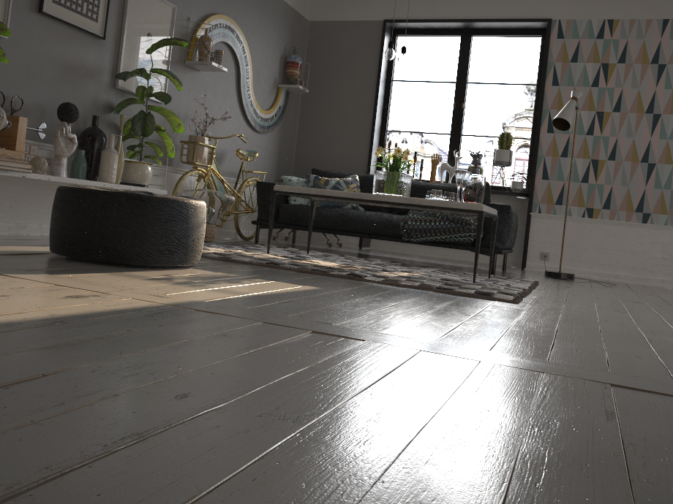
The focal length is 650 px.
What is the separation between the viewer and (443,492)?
2.76 ft

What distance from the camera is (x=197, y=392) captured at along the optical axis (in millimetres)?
1154

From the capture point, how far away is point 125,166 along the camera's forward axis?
4644mm

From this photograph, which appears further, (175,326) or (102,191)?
(102,191)

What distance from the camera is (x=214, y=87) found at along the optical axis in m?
5.88

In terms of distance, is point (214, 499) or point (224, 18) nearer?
point (214, 499)

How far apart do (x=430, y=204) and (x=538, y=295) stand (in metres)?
0.85

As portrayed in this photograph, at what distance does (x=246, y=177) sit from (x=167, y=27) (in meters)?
1.63

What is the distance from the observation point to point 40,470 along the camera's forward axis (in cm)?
77

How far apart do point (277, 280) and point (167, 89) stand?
284 centimetres

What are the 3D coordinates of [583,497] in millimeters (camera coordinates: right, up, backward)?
(324, -322, -871)

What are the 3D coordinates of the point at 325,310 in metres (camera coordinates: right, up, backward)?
(-0.04, -0.20, -2.30)

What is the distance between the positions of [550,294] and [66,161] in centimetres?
314

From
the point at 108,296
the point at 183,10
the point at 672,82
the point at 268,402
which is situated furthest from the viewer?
the point at 672,82

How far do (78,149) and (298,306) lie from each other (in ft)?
9.25

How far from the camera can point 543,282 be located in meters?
5.07

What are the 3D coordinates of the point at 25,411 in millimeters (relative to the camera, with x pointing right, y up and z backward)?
(-453, -232, -966)

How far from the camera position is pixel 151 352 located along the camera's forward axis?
4.62ft

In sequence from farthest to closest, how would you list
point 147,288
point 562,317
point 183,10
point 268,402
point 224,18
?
point 224,18 → point 183,10 → point 562,317 → point 147,288 → point 268,402

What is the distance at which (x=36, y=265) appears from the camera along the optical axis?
2.65m

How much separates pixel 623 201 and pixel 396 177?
311 cm

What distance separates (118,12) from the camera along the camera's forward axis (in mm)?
4600
